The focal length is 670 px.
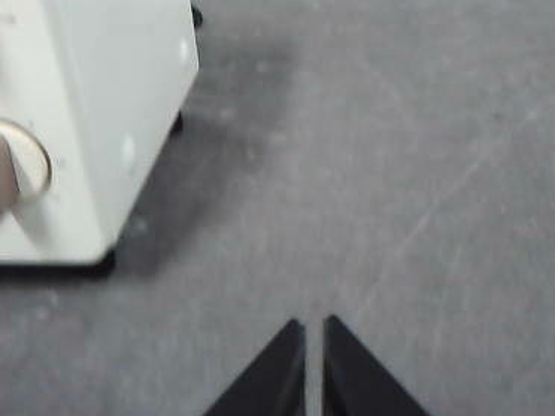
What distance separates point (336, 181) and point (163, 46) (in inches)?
4.89

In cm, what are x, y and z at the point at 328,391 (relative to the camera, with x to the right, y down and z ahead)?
(0.8, 2.8, 10.2)

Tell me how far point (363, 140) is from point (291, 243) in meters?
0.12

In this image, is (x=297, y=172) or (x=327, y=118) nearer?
(x=297, y=172)

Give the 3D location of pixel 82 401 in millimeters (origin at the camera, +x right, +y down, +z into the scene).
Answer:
(-76, 76, 273)

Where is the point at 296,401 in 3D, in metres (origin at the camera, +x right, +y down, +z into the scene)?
(0.003, 0.028, 0.099)

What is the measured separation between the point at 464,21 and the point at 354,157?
26.4 centimetres

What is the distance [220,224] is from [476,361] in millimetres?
154

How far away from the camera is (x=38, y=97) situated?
0.836 feet

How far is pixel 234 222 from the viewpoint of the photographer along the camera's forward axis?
0.36 m

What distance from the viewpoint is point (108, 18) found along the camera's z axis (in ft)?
0.95

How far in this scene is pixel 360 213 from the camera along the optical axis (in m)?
0.36

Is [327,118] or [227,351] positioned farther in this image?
[327,118]

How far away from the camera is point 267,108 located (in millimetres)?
477

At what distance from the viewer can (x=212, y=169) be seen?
412 millimetres

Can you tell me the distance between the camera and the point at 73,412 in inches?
10.58

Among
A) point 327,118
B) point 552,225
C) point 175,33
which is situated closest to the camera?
point 552,225

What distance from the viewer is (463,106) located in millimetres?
463

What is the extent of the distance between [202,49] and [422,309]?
13.91 inches

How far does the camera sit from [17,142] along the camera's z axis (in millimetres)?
265

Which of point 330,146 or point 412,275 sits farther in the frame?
point 330,146

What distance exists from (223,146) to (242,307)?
0.498 feet

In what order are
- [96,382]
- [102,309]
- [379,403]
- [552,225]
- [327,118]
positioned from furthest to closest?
1. [327,118]
2. [552,225]
3. [102,309]
4. [96,382]
5. [379,403]
